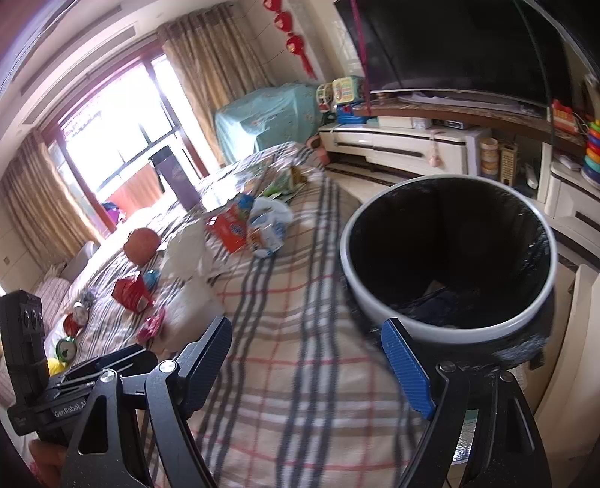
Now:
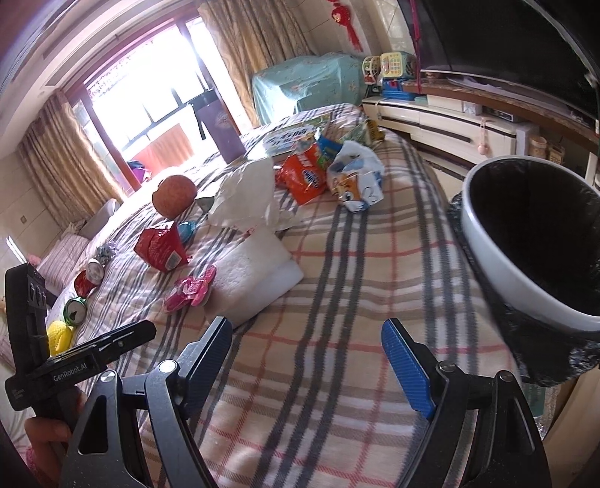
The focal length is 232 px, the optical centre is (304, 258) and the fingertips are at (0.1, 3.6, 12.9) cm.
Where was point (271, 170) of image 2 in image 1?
[201, 231]
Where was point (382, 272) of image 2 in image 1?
[278, 304]
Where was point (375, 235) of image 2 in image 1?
[277, 275]
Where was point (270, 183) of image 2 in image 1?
[201, 241]
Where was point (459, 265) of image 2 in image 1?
[330, 294]
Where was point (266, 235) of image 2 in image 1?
[197, 283]
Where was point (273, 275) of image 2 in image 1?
[201, 313]
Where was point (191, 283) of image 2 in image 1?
[152, 321]
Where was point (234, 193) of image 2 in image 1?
[175, 252]
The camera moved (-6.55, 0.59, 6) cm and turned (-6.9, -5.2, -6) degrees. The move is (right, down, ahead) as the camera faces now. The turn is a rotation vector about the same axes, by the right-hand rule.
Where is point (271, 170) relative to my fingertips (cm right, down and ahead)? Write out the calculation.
Same point in image 1: (201, 231)
Lens distortion: too large to triangulate
Estimated depth ~ 20.5 cm
Right of the camera ~ -3.2 cm
Down from the camera ~ -8.2 cm
Offset = (right, down, depth) - fingertips = (-3.2, -8.2, 20.5) - (0.1, 3.6, 12.9) = (-3.3, -11.8, 7.6) cm
If I closed now, would that point be between the fingertips? no
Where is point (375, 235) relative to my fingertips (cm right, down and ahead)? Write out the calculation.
Same point in image 1: (277, 275)
Lens distortion: small
Corrected for the turn = (277, 275) rotated by (6.9, 5.2, 6) degrees = (298, 245)
Shift in x = 298 - 375 = -77 px
Pixels from centre = 298 - 304 = -6 px
Depth = (focal length * move right - pixels from centre * move ahead) / shift = (232 * (-6.55) - (-6) * 6) / (-77) = (-1519.6 - (-36)) / (-77) = -1483.6 / (-77) = 19.3 cm
Right of the camera = (x - centre x) * depth / focal length = (375 - 304) * 19.3 / 232 = 5.9 cm
Down from the camera = (y - centre y) * depth / focal length = (235 - 258) * 19.3 / 232 = -1.9 cm
Offset = (right, down, depth) - fingertips = (5.9, -1.9, 19.3) - (0.1, 3.6, 12.9) = (5.8, -5.5, 6.4) cm
If I closed now, would that point be between the fingertips? no
